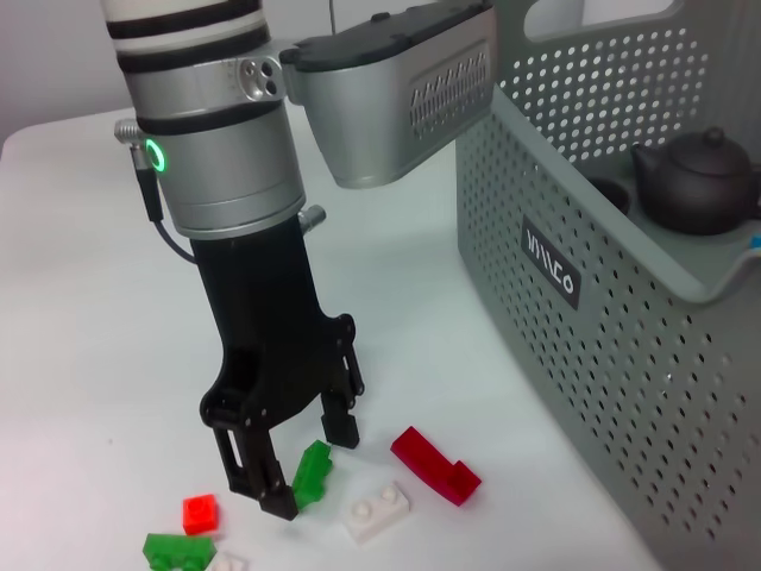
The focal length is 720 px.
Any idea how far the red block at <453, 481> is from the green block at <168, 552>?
5.6 in
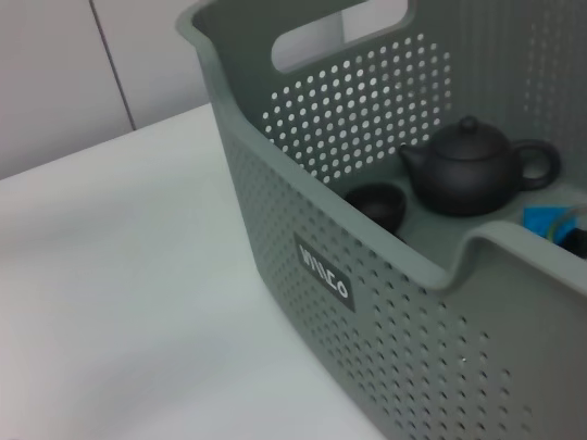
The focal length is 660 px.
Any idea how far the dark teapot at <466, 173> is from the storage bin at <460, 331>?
10.5 in
